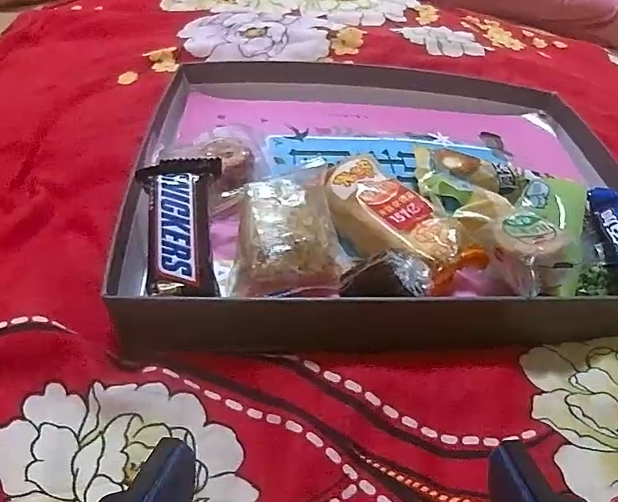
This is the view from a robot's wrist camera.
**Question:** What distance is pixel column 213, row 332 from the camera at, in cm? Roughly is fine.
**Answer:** 19 cm

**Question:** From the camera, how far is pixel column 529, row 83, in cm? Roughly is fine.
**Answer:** 41 cm

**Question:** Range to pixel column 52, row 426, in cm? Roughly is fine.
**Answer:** 16 cm

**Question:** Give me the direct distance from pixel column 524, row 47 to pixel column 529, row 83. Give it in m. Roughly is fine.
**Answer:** 0.13 m

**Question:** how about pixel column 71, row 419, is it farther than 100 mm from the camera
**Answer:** Yes

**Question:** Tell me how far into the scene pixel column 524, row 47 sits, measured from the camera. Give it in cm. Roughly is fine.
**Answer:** 51 cm

